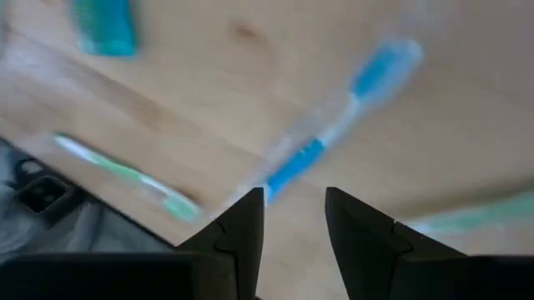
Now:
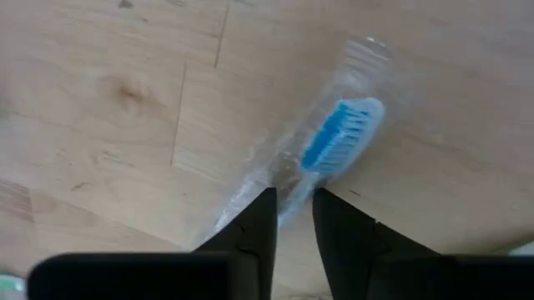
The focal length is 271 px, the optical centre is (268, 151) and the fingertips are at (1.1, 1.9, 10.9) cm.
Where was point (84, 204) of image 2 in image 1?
[197, 119]
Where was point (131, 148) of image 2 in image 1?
[242, 78]
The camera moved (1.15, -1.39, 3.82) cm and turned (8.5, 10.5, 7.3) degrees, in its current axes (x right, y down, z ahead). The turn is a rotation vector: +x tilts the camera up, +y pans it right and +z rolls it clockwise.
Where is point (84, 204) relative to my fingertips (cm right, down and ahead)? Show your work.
In image 1: (197, 119)
Lens distortion: small
Corrected for the turn = (197, 119) rotated by (-8.5, -10.5, -7.3) degrees = (140, 172)
Parallax in x = 140 - 84 = 56 px
Pixels from centre = 140 - 268 = -128 px
Depth = (focal length × move right - pixels from centre × move ahead) / parallax = (271 × 1.15 - (-128) × 3.82) / 56 = (311.65 - (-488.96)) / 56 = 800.61 / 56 = 14.3 cm
Right of the camera = (x - centre x) × depth / focal length = (84 - 268) × 14.3 / 271 = -9.7 cm
Down from the camera = (y - centre y) × depth / focal length = (204 - 151) × 14.3 / 271 = 2.8 cm
From the fingertips = (right, down, depth) - fingertips = (-9.7, 2.8, 14.3) - (1.1, 1.9, 10.9) = (-10.8, 0.9, 3.4) cm
If I closed now, would that point be between the fingertips? no
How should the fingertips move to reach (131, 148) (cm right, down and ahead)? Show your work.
In image 1: (242, 78)
Lens distortion: small
Corrected for the turn = (242, 78) rotated by (-8.5, -10.5, -7.3) degrees = (185, 125)
Parallax in x = 185 - 131 = 54 px
Pixels from centre = 185 - 268 = -83 px
Depth = (focal length × move right - pixels from centre × move ahead) / parallax = (271 × 1.15 - (-83) × 3.82) / 54 = (311.65 - (-317.06)) / 54 = 628.71 / 54 = 11.6 cm
Right of the camera = (x - centre x) × depth / focal length = (131 - 268) × 11.6 / 271 = -5.9 cm
Down from the camera = (y - centre y) × depth / focal length = (148 - 151) × 11.6 / 271 = -0.1 cm
From the fingertips = (right, down, depth) - fingertips = (-5.9, -0.1, 11.6) - (1.1, 1.9, 10.9) = (-7.0, -2.0, 0.7) cm
If I closed now, would that point be between the fingertips? no
